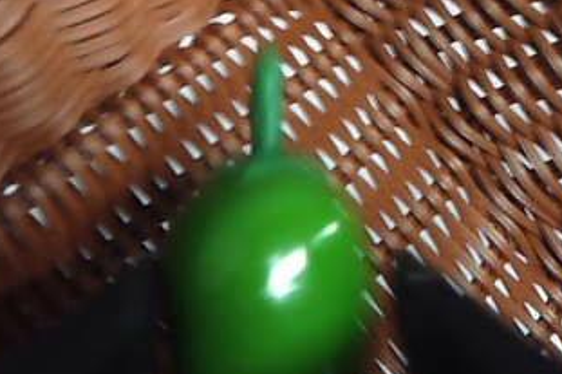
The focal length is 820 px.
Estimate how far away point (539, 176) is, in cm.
24.4
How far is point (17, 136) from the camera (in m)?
0.215
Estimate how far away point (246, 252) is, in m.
0.119
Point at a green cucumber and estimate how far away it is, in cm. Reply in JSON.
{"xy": [264, 286], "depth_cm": 11.8}
